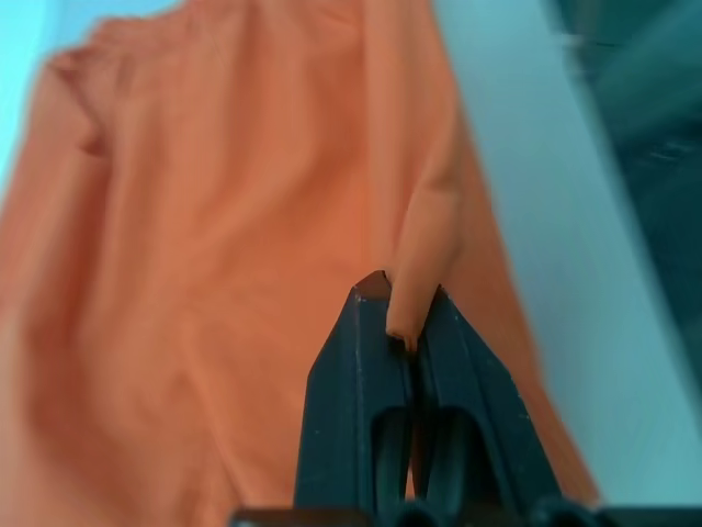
the surface at [342, 391] z distance from camera (centimetres) = 6.3
depth order the surface at [445, 250] vs the surface at [650, 478] - farther = surface at [650, 478]
camera proximity the surface at [597, 202] vs the surface at [380, 277] = surface at [380, 277]
d(the surface at [342, 391], the surface at [380, 277]) (centimetres) = 2.5
range to the surface at [245, 83] (centimetres) = 23.6
d(the surface at [630, 231], the surface at [245, 83]) (centimetres) = 20.1
